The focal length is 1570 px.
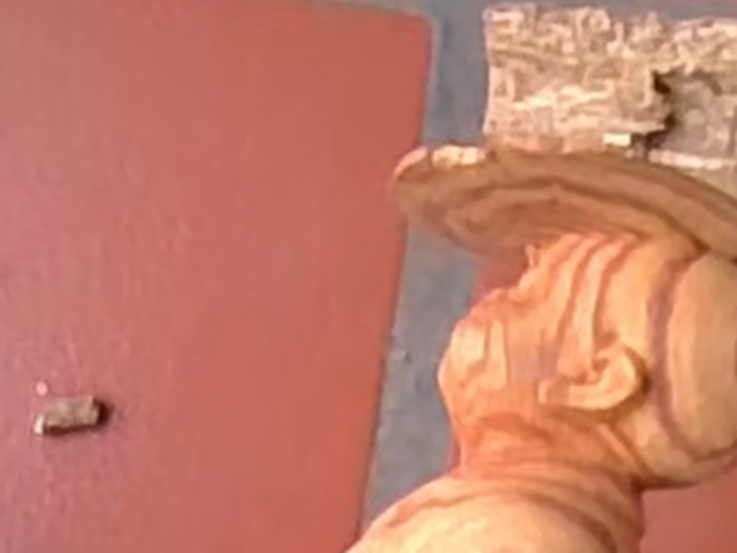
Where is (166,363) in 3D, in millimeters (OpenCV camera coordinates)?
(-52, 22, 403)

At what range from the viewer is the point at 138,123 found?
1.383 feet

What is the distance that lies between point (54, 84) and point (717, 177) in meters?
0.244

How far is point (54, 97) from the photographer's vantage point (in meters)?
0.425

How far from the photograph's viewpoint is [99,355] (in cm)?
40.3

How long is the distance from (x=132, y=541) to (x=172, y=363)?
0.153 feet

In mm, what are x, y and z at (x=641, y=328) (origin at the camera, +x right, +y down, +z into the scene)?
(41, 8, 237)

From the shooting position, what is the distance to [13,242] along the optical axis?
0.413m

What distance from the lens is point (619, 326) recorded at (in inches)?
9.35

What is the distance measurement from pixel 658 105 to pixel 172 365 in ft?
0.676

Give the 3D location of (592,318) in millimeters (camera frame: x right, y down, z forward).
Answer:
(34, 6, 240)

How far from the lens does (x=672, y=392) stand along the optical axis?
236mm

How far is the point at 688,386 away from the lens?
0.236m

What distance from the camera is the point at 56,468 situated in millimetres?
394

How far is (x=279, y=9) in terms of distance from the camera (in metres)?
0.428
